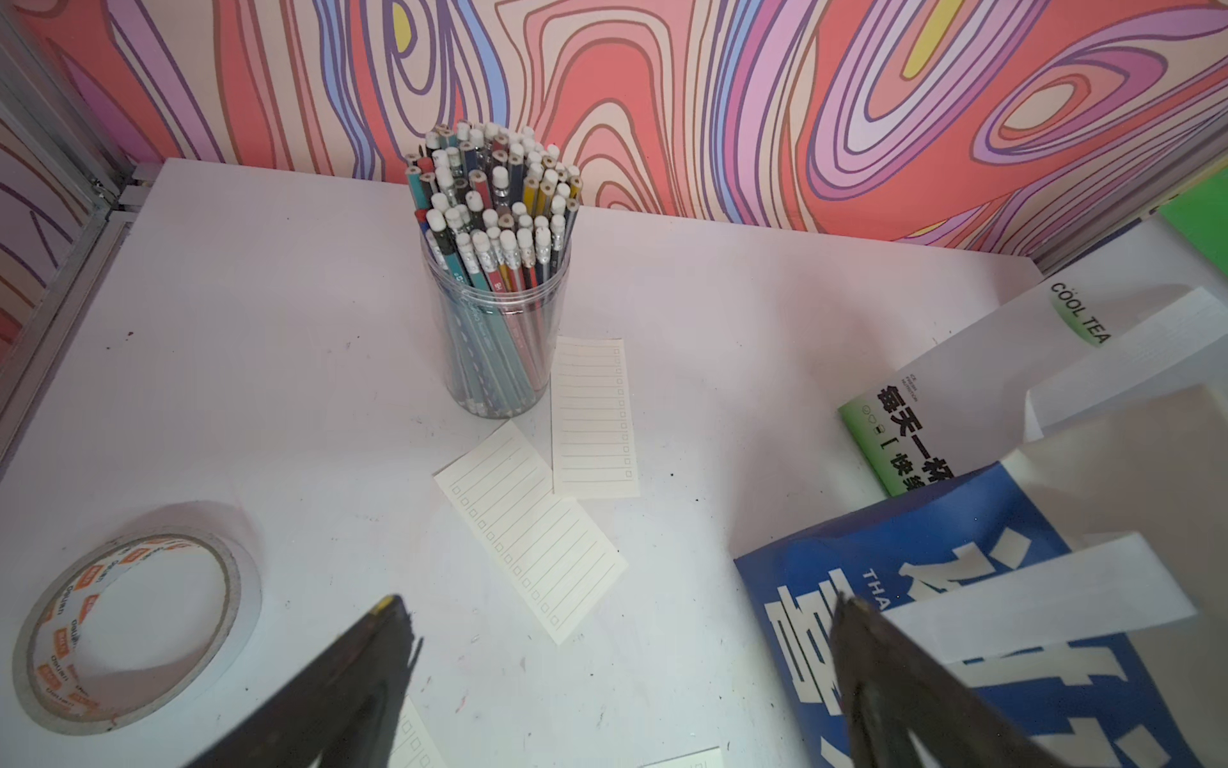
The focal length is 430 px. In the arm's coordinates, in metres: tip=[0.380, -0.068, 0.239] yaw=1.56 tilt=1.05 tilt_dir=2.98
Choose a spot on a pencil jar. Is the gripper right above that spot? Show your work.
Pencil jar: at (496, 329)
Going straight down, the gripper lands at: (527, 652)
Error right in the picture ≈ -0.045 m
Error up in the picture ≈ 0.150 m
Picture right, in the arm's axes = (cos(yaw), sin(yaw)) = (cos(1.56), sin(1.56)) = (0.011, 1.000)
Picture up, in the arm's axes = (-sin(yaw), cos(yaw)) = (-1.000, 0.011)
Move = error right × picture right + error up × picture up = -0.045 × (0.011, 1.000) + 0.150 × (-1.000, 0.011) = (-0.150, -0.043) m
Target = tip + move = (0.380, -0.068) + (-0.150, -0.043) = (0.230, -0.111) m
Distance to move = √((-0.150)² + (-0.043)²) = 0.156 m
Lined up (within 0.02 m)? 0.156 ≥ 0.02, so no
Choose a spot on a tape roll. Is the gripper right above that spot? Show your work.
Tape roll: at (164, 590)
Going straight down, the gripper lands at: (527, 652)
Error right in the picture ≈ -0.206 m
Error up in the picture ≈ 0.027 m
Picture right, in the arm's axes = (cos(yaw), sin(yaw)) = (cos(1.56), sin(1.56)) = (0.011, 1.000)
Picture up, in the arm's axes = (-sin(yaw), cos(yaw)) = (-1.000, 0.011)
Move = error right × picture right + error up × picture up = -0.206 × (0.011, 1.000) + 0.027 × (-1.000, 0.011) = (-0.029, -0.206) m
Target = tip + move = (0.380, -0.068) + (-0.029, -0.206) = (0.351, -0.274) m
Distance to move = √((-0.029)² + (-0.206)²) = 0.208 m
Lined up (within 0.02 m)? 0.208 ≥ 0.02, so no
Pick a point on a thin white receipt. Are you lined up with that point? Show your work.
Thin white receipt: at (535, 529)
Going straight down, the gripper lands at: (527, 652)
Error right in the picture ≈ -0.003 m
Error up in the picture ≈ 0.073 m
Picture right, in the arm's axes = (cos(yaw), sin(yaw)) = (cos(1.56), sin(1.56)) = (0.011, 1.000)
Picture up, in the arm's axes = (-sin(yaw), cos(yaw)) = (-1.000, 0.011)
Move = error right × picture right + error up × picture up = -0.003 × (0.011, 1.000) + 0.073 × (-1.000, 0.011) = (-0.073, -0.002) m
Target = tip + move = (0.380, -0.068) + (-0.073, -0.002) = (0.307, -0.070) m
Distance to move = √((-0.073)² + (-0.002)²) = 0.073 m
Lined up (within 0.02 m)? 0.073 ≥ 0.02, so no
